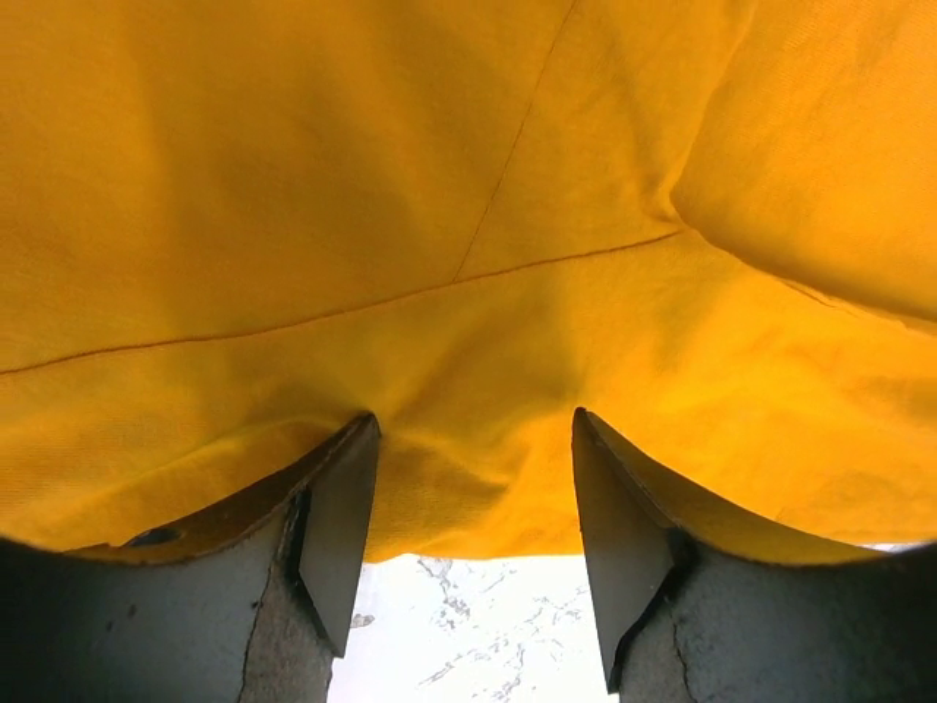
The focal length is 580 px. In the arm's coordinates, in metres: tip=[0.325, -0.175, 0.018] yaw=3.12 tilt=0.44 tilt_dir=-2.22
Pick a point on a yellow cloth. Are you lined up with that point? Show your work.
Yellow cloth: at (479, 218)
Going straight down, the gripper lands at: (467, 419)
Gap right in the picture ≈ 0.004 m
Gap up in the picture ≈ 0.053 m
Picture right, in the arm's axes = (cos(yaw), sin(yaw)) = (cos(3.12), sin(3.12)) = (-1.000, 0.022)
Picture up, in the arm's axes = (-sin(yaw), cos(yaw)) = (-0.022, -1.000)
Move = gap right * picture right + gap up * picture up = 0.004 * (-1.000, 0.022) + 0.053 * (-0.022, -1.000) = (-0.005, -0.053) m
Goal = tip + move = (0.325, -0.175) + (-0.005, -0.053) = (0.320, -0.228) m
Distance to move = sqrt((-0.005)^2 + (-0.053)^2) = 0.053 m
Lined up (within 0.02 m)? 0.053 >= 0.02, so no
